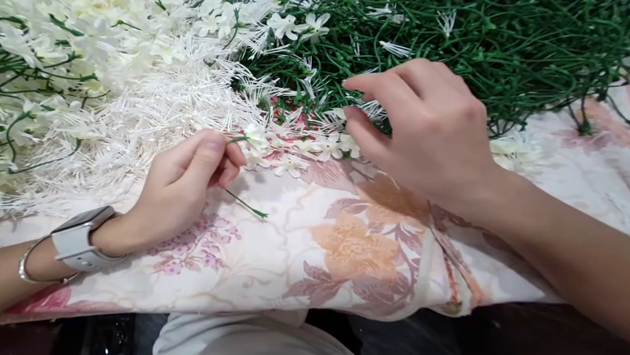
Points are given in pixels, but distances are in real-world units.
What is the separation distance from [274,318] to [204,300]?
9.10 inches

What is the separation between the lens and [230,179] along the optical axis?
0.572 ft

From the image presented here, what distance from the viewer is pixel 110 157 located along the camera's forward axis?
178 mm

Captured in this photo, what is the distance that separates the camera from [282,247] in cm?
21.5

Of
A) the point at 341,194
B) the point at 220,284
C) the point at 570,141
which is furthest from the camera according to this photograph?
the point at 570,141

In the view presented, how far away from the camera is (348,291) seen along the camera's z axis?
21.9 centimetres

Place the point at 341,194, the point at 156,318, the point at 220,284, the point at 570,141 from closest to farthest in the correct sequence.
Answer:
the point at 220,284
the point at 341,194
the point at 570,141
the point at 156,318

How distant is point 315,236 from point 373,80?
0.516ft

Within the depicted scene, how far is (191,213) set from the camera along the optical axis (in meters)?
0.151

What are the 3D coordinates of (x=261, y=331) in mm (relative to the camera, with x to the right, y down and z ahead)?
(-77, 282, 364)

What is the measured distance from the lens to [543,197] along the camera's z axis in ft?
0.708

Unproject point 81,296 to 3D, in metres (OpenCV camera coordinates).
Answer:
(-0.179, 0.126, 0.159)

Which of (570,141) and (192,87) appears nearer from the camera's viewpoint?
(192,87)

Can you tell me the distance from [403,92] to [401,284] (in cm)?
18.3

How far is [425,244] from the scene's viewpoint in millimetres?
247

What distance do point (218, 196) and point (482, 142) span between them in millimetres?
186

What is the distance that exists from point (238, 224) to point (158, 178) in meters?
0.095

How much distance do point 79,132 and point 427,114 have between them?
0.241 m

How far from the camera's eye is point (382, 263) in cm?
23.2

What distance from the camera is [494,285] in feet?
0.827

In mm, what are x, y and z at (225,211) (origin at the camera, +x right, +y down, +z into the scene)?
(-78, 40, 213)

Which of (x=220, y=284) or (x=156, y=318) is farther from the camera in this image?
(x=156, y=318)

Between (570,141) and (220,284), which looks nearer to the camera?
(220,284)
